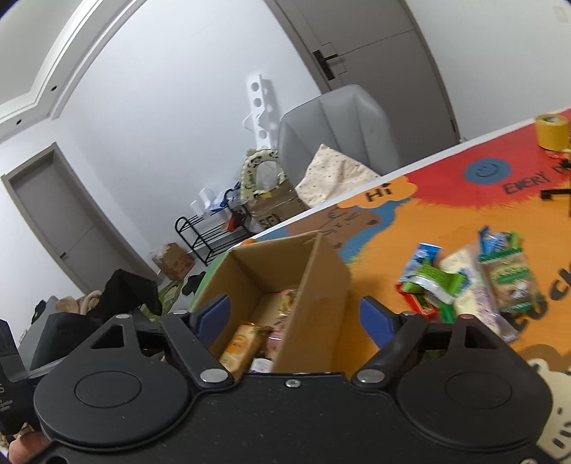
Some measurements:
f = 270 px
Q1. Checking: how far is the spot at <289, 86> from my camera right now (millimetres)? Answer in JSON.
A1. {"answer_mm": 1684}

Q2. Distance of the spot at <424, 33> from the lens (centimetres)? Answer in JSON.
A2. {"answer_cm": 127.1}

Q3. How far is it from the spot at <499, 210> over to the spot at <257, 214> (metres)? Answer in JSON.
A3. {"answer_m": 1.703}

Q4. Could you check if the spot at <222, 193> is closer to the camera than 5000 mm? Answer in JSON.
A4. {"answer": true}

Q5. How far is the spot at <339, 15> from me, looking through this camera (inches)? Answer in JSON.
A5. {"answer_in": 52.3}

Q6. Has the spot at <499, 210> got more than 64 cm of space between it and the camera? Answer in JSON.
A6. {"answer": false}

